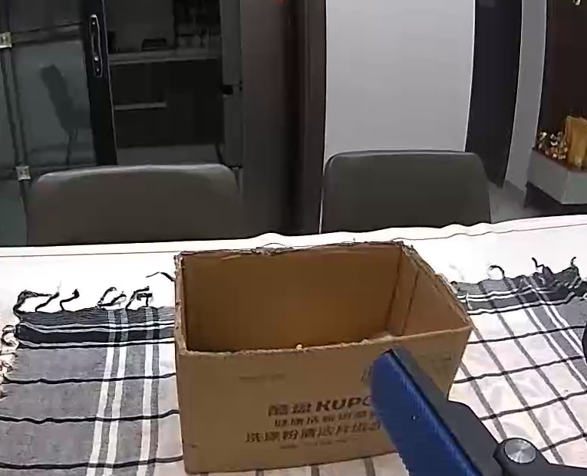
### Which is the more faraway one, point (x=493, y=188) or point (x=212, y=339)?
point (x=493, y=188)

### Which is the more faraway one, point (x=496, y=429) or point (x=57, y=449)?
point (x=496, y=429)

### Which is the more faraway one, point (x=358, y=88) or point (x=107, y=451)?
point (x=358, y=88)

